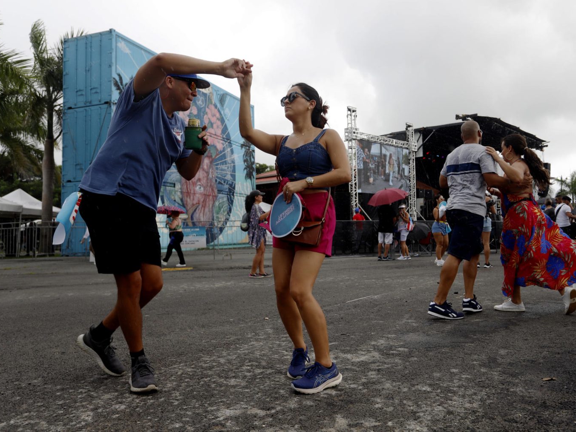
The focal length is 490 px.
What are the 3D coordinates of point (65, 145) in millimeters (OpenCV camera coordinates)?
(-8479, -2711, 19019)

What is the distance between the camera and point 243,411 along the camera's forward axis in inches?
87.6

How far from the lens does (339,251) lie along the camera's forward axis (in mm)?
16844

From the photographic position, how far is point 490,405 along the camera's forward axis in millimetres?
2201

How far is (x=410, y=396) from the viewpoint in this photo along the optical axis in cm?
235

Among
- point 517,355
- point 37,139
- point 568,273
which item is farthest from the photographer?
point 37,139

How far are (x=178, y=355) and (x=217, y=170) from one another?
73.7 ft

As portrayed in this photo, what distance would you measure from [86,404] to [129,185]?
1.11 metres

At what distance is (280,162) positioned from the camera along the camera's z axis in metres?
2.82

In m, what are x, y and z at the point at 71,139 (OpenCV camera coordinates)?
(-8.25, -2.92, 18.96)

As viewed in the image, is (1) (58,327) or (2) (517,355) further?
(1) (58,327)

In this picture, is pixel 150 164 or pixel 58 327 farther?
pixel 58 327

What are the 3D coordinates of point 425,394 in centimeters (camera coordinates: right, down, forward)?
(67, 87, 237)

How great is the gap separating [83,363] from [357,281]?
5.05 m

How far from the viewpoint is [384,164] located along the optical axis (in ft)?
89.9

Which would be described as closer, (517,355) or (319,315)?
(319,315)

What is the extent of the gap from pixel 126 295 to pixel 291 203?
99 centimetres

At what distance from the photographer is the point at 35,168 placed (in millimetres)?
28868

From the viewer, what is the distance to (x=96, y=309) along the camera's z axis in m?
5.56

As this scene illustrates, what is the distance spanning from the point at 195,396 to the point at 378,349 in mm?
1337

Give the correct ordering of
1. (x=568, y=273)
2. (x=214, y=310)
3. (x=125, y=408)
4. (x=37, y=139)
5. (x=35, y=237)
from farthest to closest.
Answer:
(x=37, y=139), (x=35, y=237), (x=214, y=310), (x=568, y=273), (x=125, y=408)

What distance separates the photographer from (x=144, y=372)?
2.58 metres

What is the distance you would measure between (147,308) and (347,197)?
22099 mm
